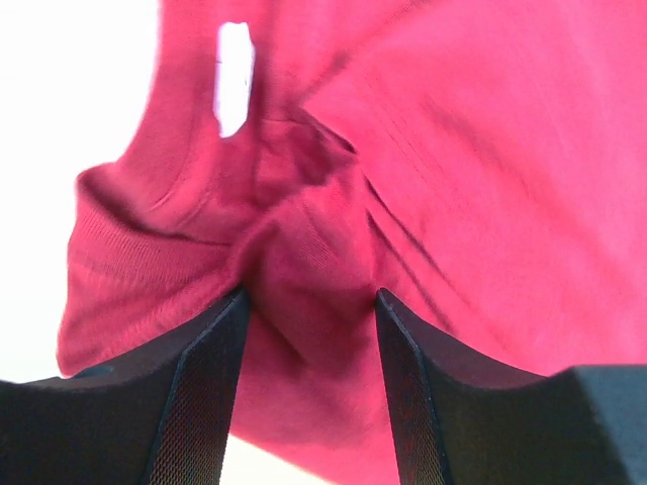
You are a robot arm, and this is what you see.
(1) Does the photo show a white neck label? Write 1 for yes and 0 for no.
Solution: 1
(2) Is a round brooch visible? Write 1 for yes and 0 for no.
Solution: 0
